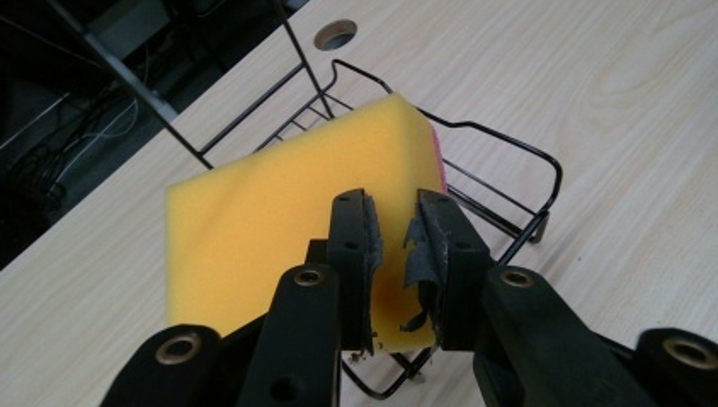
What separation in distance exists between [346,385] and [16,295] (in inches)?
13.10

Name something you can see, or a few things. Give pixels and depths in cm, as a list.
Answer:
- yellow foam sponge block (279, 217): 13.4 cm

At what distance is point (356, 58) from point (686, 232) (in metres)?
0.29

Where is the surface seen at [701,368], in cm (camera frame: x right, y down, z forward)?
(4.9, 2.4, 5.2)

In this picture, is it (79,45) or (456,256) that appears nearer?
(456,256)

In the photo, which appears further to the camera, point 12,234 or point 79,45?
point 79,45

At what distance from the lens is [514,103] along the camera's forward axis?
0.911ft

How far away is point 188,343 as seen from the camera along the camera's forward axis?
60 millimetres

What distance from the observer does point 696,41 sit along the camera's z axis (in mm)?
258

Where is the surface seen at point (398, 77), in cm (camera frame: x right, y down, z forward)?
(3.6, -11.2, 32.9)

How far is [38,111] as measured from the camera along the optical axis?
1758 mm

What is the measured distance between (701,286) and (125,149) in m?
1.76

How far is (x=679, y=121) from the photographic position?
233 millimetres

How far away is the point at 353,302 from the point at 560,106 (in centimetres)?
25.5

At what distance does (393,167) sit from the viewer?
11.9 cm

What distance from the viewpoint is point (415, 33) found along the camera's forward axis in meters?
0.35

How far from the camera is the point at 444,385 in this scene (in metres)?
0.20

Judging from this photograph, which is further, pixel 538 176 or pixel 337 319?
pixel 538 176
